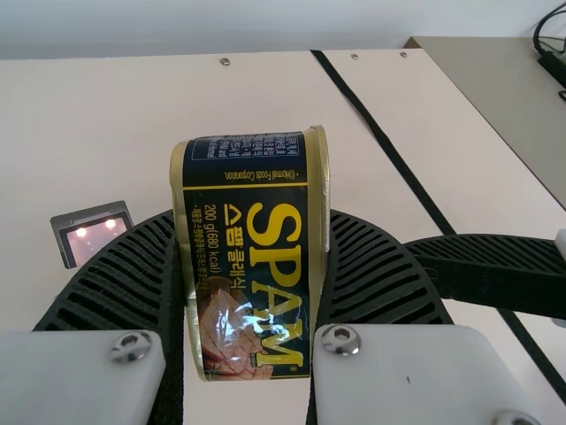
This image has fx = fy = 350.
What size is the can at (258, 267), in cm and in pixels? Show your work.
Real size ≈ 8.5 cm
Opposite edges: (245, 134), (269, 378)
Apparent size = √((269 - 245)² + (378 - 134)²) = 245 px
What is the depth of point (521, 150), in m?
0.644
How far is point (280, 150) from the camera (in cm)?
10.8
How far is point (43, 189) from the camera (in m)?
0.303
